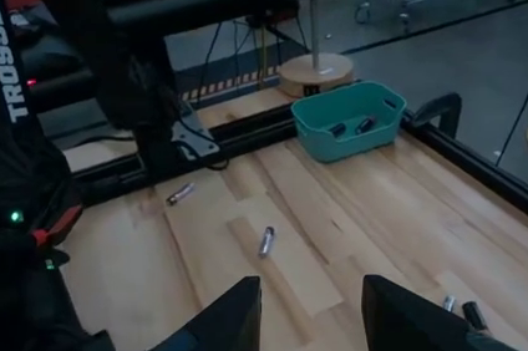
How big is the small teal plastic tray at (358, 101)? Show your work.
Physical size ≈ 16.5 cm
Edge pixels: (297, 136), (405, 104)
Apparent size = √((405 - 297)² + (136 - 104)²) = 113 px
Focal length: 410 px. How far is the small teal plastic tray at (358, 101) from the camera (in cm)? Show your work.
Depth = focal length · physical size / apparent size = 410 · 16.5 / 113 = 59.9 cm
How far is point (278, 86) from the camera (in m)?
0.787
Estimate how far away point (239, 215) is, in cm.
52.5
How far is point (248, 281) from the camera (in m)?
0.102
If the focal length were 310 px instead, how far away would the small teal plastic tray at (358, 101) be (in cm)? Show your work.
Depth = focal length · physical size / apparent size = 310 · 16.5 / 113 = 45.3 cm
